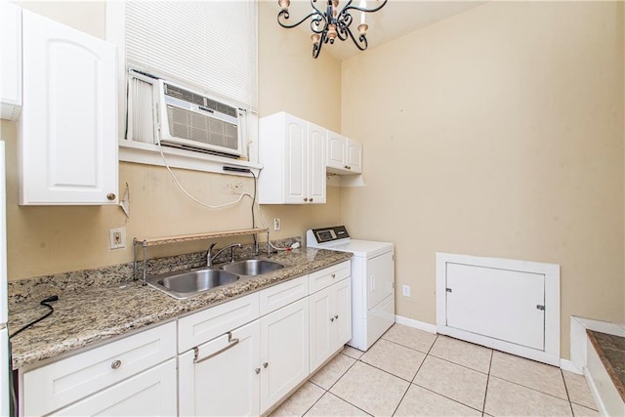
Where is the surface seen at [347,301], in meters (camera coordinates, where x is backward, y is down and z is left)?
(-2.28, 0.81, -0.30)

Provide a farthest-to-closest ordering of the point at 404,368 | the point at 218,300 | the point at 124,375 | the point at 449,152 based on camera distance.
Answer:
1. the point at 449,152
2. the point at 404,368
3. the point at 218,300
4. the point at 124,375

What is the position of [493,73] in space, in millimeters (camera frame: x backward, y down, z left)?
(-2359, -1217, -1636)

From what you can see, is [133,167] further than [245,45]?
No

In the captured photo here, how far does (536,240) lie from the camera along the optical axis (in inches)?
86.2

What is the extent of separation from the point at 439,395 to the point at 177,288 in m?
1.91

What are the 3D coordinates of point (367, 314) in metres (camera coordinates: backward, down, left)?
(-2.34, 0.95, -0.49)

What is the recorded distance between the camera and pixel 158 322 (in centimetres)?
109

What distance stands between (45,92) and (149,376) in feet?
4.03

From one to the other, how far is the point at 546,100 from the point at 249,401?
3.07m

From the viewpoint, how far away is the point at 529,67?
7.22ft

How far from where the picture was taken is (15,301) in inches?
45.8

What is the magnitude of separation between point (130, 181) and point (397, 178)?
243 centimetres

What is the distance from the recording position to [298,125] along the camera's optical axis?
91.3 inches

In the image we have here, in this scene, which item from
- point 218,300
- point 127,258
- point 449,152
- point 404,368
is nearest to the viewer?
point 218,300

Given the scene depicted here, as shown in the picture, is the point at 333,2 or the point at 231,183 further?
the point at 231,183

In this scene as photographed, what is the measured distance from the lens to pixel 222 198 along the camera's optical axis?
2.03 metres

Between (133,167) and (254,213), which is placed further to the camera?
(254,213)

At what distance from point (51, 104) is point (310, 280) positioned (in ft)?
5.33

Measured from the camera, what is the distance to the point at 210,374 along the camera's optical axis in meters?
1.27

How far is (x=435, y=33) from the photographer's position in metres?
2.64

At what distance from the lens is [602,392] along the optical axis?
65.5 inches

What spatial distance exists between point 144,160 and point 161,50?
75cm
